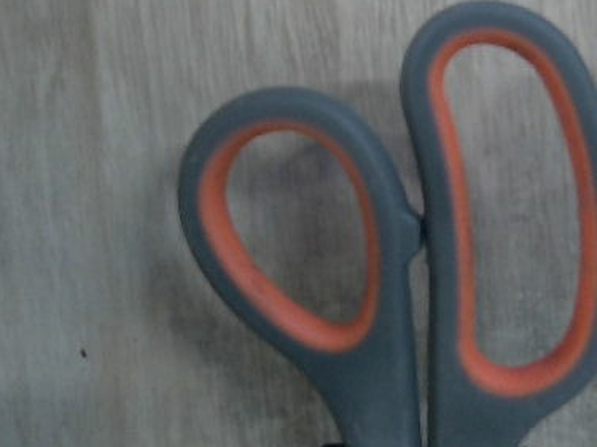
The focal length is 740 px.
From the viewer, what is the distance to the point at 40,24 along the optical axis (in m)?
0.157

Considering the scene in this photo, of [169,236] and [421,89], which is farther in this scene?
[169,236]

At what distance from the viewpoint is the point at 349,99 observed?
0.154 m

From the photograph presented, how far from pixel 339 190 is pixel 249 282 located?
0.114 ft

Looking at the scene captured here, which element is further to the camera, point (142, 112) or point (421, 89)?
point (142, 112)

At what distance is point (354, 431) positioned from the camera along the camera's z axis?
0.127m

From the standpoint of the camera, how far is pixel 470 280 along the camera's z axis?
0.421ft

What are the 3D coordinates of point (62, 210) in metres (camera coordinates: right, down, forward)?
(-0.050, -0.003, 0.163)

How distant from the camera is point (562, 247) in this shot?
15.6cm

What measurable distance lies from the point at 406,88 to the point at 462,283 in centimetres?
3.5

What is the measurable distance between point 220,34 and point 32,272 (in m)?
0.065

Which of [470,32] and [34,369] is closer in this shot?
[470,32]

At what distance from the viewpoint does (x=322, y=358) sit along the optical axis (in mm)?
126

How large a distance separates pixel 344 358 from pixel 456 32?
0.191ft

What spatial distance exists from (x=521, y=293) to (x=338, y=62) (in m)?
0.063

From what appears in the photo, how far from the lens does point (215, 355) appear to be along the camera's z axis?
16.5cm

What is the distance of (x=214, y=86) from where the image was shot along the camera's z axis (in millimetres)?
156

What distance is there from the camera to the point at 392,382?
0.126 metres

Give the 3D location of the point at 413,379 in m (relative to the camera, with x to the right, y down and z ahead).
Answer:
(0.020, 0.027, 0.128)

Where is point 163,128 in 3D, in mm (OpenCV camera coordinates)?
(-28, -20, 158)
